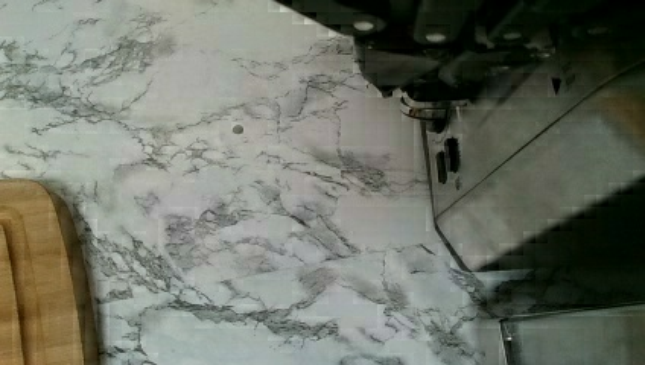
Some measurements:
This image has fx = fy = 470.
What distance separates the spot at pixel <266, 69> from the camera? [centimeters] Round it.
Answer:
about 29 centimeters
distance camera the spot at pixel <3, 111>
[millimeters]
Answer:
about 270 millimeters
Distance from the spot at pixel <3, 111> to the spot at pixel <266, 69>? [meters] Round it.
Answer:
about 0.15 meters
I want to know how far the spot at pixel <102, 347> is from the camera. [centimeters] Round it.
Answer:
about 23 centimeters
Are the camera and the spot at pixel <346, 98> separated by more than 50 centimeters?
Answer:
no
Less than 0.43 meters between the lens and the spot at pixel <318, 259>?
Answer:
yes
